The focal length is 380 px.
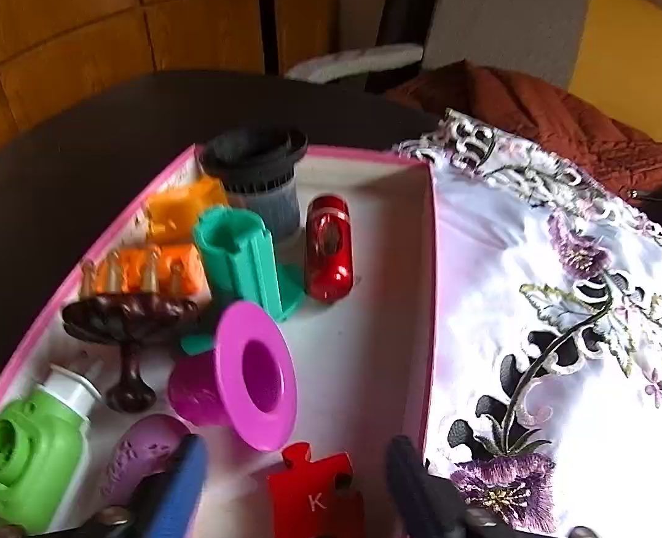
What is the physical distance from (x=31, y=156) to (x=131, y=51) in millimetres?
495

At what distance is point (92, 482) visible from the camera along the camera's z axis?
0.119m

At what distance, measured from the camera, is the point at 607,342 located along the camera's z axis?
18.5cm

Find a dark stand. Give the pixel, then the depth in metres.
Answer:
(132, 318), 0.129 metres

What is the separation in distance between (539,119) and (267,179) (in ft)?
1.835

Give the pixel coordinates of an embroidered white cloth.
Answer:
(605, 380)

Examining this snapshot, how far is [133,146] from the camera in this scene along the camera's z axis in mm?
377

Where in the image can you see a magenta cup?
(249, 386)

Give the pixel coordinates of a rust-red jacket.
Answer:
(605,146)

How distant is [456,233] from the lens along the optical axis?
24.5 centimetres

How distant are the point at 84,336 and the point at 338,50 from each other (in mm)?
1486

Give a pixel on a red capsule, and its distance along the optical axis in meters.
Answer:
(329, 248), 0.195 meters

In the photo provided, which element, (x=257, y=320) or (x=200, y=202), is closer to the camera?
(x=257, y=320)

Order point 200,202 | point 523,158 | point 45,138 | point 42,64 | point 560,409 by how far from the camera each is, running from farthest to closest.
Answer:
point 42,64
point 45,138
point 523,158
point 200,202
point 560,409

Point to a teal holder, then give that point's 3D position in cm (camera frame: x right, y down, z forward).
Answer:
[249, 263], at (-3.3, -0.3, 15.0)

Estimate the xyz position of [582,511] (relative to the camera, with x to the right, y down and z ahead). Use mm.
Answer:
(120, 101, 117)

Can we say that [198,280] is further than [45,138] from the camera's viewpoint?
No

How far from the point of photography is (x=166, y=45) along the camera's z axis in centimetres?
81.1

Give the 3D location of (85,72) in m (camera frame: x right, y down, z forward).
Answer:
(-0.549, -0.504, 0.669)

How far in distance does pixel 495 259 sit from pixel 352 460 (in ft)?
0.513

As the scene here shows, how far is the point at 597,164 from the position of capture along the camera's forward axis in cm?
48.1

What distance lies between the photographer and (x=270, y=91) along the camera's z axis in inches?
18.97

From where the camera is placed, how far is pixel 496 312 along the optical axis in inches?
7.89
